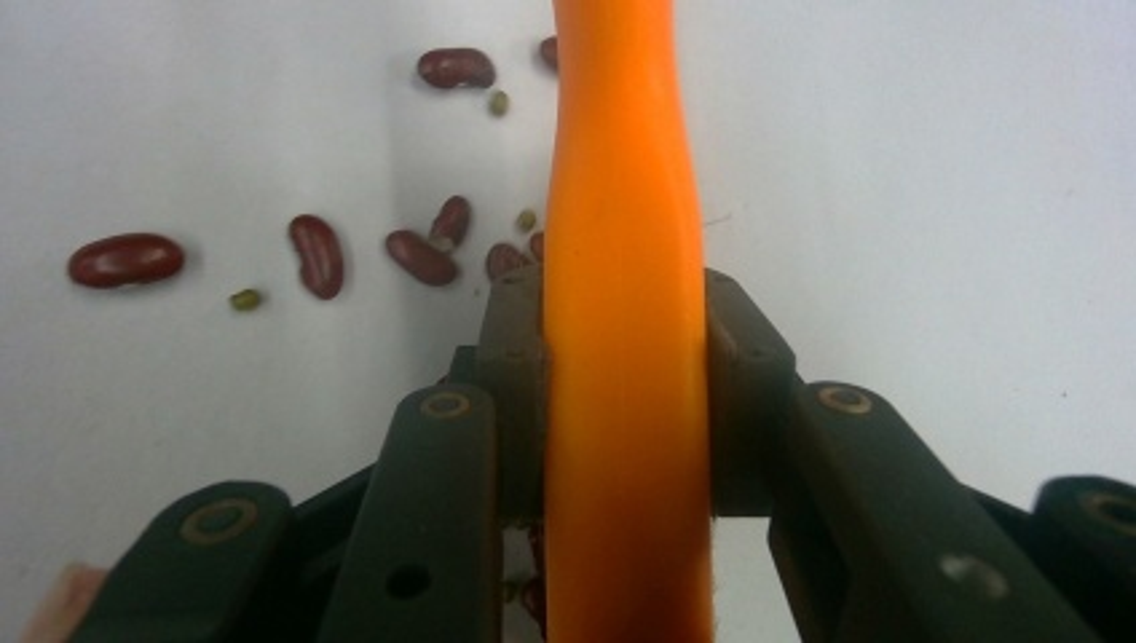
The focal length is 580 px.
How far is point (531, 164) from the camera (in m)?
0.131
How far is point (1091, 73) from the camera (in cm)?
22.5
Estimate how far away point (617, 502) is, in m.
0.068
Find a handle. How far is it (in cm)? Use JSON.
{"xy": [622, 202], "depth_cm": 7.2}
